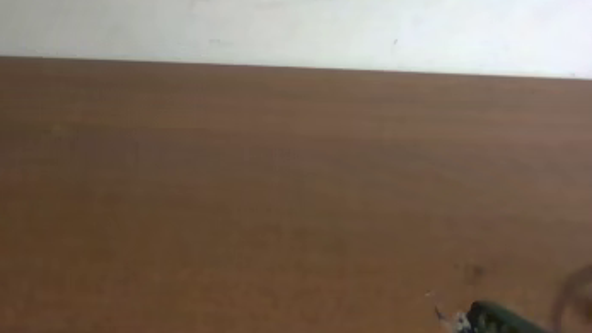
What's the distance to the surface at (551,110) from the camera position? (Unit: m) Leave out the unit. 0.574
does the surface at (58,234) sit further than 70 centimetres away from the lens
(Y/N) N.
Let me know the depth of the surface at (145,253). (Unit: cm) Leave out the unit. 35.0
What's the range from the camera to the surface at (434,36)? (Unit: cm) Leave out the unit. 61.8
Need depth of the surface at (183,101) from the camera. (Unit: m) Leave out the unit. 0.527
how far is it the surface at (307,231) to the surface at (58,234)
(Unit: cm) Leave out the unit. 16.8
